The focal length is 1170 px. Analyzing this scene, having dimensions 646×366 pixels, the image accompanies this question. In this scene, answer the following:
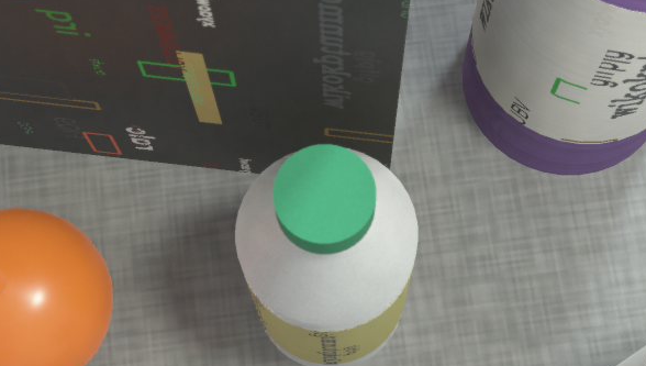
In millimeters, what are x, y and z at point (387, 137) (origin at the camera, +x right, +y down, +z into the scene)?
(24, -17, 428)

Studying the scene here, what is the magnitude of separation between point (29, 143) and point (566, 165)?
0.22 meters

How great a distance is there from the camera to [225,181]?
1.609ft

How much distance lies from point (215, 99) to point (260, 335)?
0.357 ft

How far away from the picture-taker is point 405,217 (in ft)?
1.22

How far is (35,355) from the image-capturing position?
0.42m

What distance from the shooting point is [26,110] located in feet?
1.48

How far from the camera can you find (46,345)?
0.42m

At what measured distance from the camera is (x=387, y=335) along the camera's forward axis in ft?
1.47

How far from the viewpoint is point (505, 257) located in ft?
1.57

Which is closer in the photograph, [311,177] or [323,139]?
[311,177]

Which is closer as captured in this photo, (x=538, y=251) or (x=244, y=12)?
(x=244, y=12)

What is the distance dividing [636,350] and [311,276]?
174mm

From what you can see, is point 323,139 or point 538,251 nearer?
point 323,139

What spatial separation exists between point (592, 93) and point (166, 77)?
0.482 ft

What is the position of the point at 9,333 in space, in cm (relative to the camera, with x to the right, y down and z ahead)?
(-10.9, 5.2, 41.1)

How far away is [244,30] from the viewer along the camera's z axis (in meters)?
0.35
